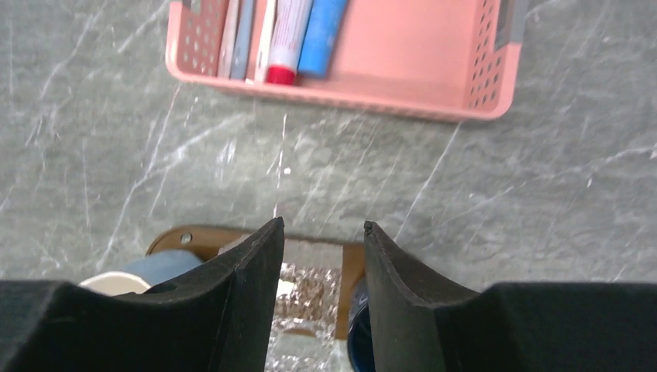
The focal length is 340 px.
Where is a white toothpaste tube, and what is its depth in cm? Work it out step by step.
Position in the image: (288, 49)
Edge pixels: (272, 38), (301, 43)
Apparent size = √((301 - 272)² + (43 - 38)²) = 29 px
Physical size ≈ 2.9 cm
Distance from the camera = focal length · physical size / apparent size = 340 · 2.9 / 29 = 34.0 cm
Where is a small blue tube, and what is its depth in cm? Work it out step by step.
Position in the image: (329, 17)
Edge pixels: (306, 31), (335, 39)
Apparent size = √((335 - 306)² + (39 - 31)²) = 30 px
Physical size ≈ 3.0 cm
Distance from the camera = focal length · physical size / apparent size = 340 · 3.0 / 30 = 34.0 cm
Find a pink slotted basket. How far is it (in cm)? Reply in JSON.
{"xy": [428, 52], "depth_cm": 35.9}
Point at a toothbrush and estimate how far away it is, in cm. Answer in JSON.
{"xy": [266, 36], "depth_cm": 35.1}
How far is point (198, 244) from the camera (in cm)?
35.0
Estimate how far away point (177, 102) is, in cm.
37.1
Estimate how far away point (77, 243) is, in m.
0.381
